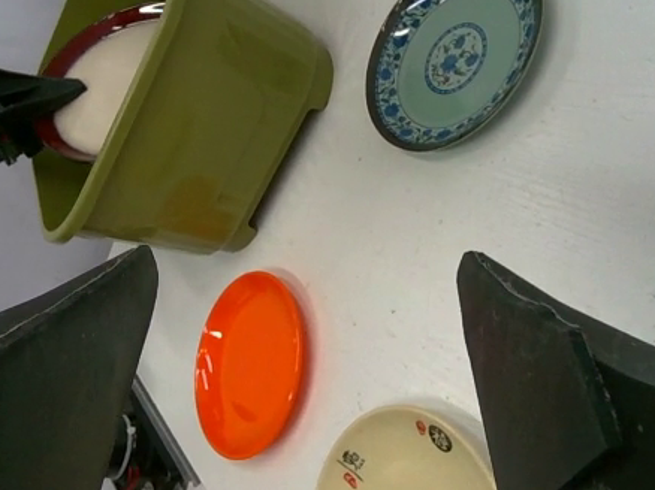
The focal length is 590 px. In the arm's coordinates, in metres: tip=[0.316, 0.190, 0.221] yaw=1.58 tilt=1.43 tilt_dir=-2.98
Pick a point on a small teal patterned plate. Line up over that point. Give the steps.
Small teal patterned plate: at (453, 50)
Spot straight below the gripper: (643, 367)
Gap right in the image ~ -0.074 m
Gap up in the image ~ 0.229 m
Image right, in the arm's axes = (cos(yaw), sin(yaw)) = (cos(1.58), sin(1.58)) = (-0.009, 1.000)
Image up, in the arm's axes = (-sin(yaw), cos(yaw)) = (-1.000, -0.009)
Move = gap right * image right + gap up * image up = -0.074 * (-0.009, 1.000) + 0.229 * (-1.000, -0.009) = (-0.228, -0.076) m
Target = tip + move = (0.316, 0.190) + (-0.228, -0.076) = (0.088, 0.114) m
Distance to move = sqrt((-0.228)**2 + (-0.076)**2) = 0.240 m
Lined up already (within 0.02 m)? 0.240 >= 0.02, so no
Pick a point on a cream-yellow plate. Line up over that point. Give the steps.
Cream-yellow plate: at (413, 487)
Spot straight below the gripper: (643, 367)
Gap right in the image ~ -0.143 m
Gap up in the image ~ -0.049 m
Image right, in the arm's axes = (cos(yaw), sin(yaw)) = (cos(1.58), sin(1.58)) = (-0.009, 1.000)
Image up, in the arm's axes = (-sin(yaw), cos(yaw)) = (-1.000, -0.009)
Move = gap right * image right + gap up * image up = -0.143 * (-0.009, 1.000) + (-0.049) * (-1.000, -0.009) = (0.050, -0.143) m
Target = tip + move = (0.316, 0.190) + (0.050, -0.143) = (0.366, 0.047) m
Distance to move = sqrt(0.050**2 + (-0.143)**2) = 0.151 m
Lined up already (within 0.02 m)? 0.151 >= 0.02, so no
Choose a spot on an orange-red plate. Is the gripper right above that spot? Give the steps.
Orange-red plate: at (250, 362)
Spot straight below the gripper: (643, 367)
Gap right in the image ~ -0.314 m
Gap up in the image ~ 0.048 m
Image right, in the arm's axes = (cos(yaw), sin(yaw)) = (cos(1.58), sin(1.58)) = (-0.009, 1.000)
Image up, in the arm's axes = (-sin(yaw), cos(yaw)) = (-1.000, -0.009)
Move = gap right * image right + gap up * image up = -0.314 * (-0.009, 1.000) + 0.048 * (-1.000, -0.009) = (-0.045, -0.314) m
Target = tip + move = (0.316, 0.190) + (-0.045, -0.314) = (0.271, -0.124) m
Distance to move = sqrt((-0.045)**2 + (-0.314)**2) = 0.317 m
Lined up (within 0.02 m)? 0.317 >= 0.02, so no
